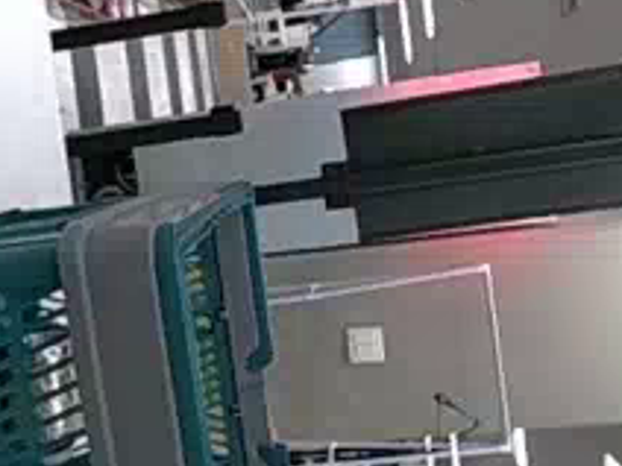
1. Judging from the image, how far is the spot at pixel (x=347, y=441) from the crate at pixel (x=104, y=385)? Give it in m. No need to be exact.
2.2
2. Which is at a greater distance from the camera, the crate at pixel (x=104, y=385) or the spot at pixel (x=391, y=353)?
spot at pixel (x=391, y=353)
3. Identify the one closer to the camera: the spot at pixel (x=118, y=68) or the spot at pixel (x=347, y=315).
spot at pixel (x=347, y=315)
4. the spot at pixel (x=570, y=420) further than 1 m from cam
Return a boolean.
True
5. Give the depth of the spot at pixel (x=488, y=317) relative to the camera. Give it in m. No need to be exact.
2.3
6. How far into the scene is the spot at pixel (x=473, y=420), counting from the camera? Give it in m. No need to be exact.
2.3
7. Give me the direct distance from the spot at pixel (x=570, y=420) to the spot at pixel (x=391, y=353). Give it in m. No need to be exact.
0.6
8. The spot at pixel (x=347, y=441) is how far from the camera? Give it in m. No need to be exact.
2.4
